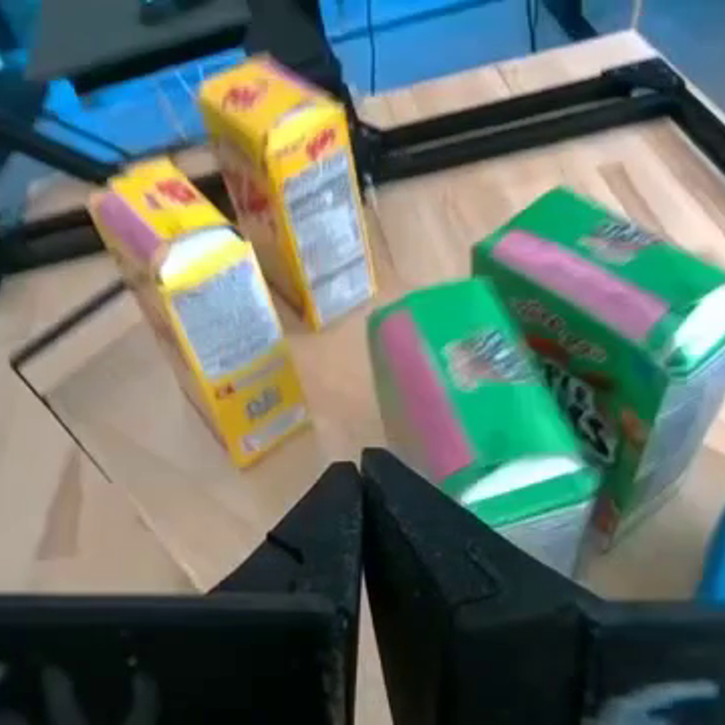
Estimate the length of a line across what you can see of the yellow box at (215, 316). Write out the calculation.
Physical size ~ 14.0 cm
Edge pixels: (134, 165), (282, 438)
Size in pixels = sqrt((282 - 134)**2 + (438 - 165)**2) = 311 px
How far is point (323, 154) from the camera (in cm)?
29.3
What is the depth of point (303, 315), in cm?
36.4
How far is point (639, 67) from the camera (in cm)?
69.3
